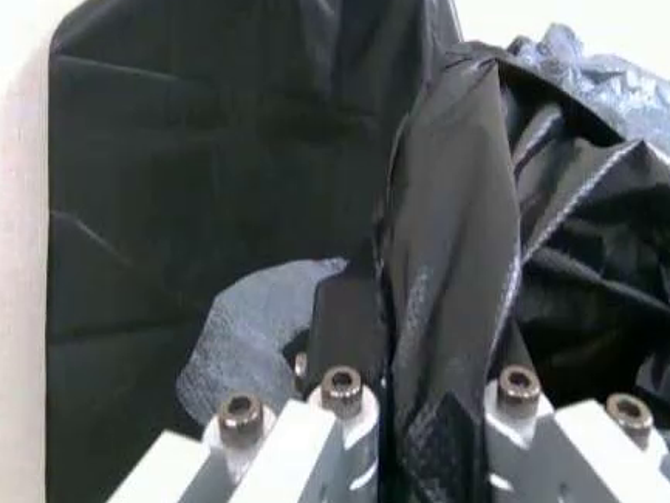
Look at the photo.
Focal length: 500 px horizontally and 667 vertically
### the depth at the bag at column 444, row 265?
approx. 11 centimeters

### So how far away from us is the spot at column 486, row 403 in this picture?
approx. 9 centimeters

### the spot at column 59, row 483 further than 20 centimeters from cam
yep

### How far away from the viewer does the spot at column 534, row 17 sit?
approx. 41 centimeters

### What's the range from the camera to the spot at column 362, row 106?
approx. 34 centimeters

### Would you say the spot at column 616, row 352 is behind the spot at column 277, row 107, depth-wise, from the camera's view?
nope

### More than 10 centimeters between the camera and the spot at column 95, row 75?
yep

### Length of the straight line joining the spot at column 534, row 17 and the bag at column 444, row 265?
approx. 36 centimeters

